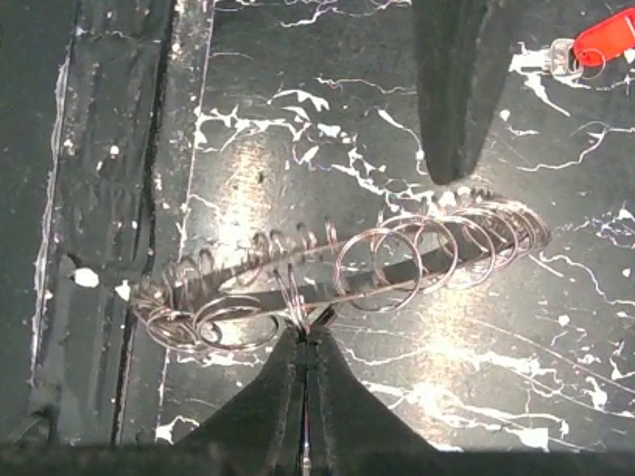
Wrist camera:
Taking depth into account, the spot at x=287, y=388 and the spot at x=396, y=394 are 320 millimetres apart.
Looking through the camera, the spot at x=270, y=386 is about 102 millimetres away.
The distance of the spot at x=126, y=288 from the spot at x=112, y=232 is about 40 millimetres.
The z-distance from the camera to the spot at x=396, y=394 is 405 millimetres.
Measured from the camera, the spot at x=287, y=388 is 101 millimetres away.
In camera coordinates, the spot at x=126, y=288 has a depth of 425 millimetres.
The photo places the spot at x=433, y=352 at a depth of 401 millimetres.
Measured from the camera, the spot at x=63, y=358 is 431 millimetres away.
